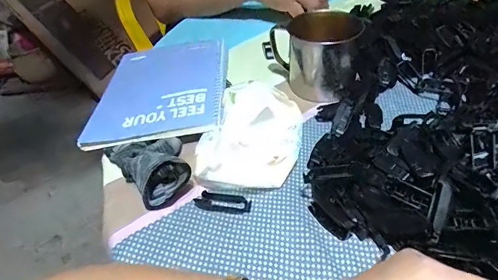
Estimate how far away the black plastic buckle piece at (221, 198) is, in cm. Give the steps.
Opposite edges: (193, 199), (251, 207)
Physical span ~ 5.9 cm
Apparent span = sqrt((251 - 193)**2 + (207 - 199)**2) = 59 px
Focal length ~ 390 px
Depth = focal length * physical span / apparent span = 390 * 5.9 / 59 = 39.0 cm
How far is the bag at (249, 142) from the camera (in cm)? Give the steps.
Opposite edges: (250, 80), (250, 189)
Physical span ~ 12.1 cm
Apparent span = 189 - 80 = 109 px
Depth = focal length * physical span / apparent span = 390 * 12.1 / 109 = 43.3 cm
